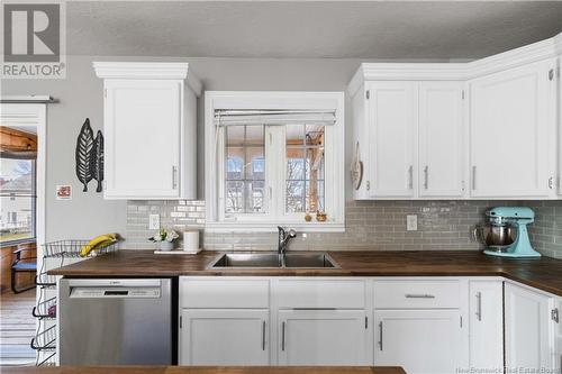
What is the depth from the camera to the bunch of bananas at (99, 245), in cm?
243.8
